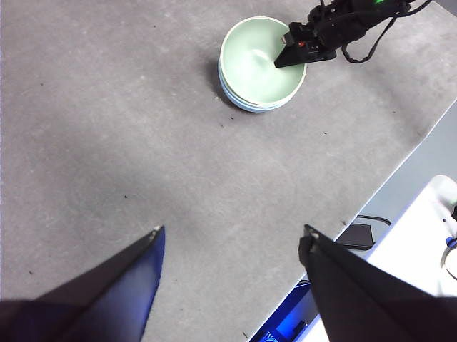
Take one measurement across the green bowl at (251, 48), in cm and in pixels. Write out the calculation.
True span ≈ 13.9 cm
Edge pixels: (241, 21), (278, 102)
Span in the image = √((278 − 241)² + (102 − 21)²) = 89 px
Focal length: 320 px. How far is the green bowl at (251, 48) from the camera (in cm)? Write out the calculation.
Depth = focal length × true span / span in the image = 320 × 13.9 / 89 = 50.0 cm
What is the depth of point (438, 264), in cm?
50.0
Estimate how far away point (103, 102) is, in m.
0.53
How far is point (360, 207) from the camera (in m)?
0.52
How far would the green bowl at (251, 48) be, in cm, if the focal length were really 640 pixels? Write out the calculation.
Depth = focal length × true span / span in the image = 640 × 13.9 / 89 = 100.0 cm
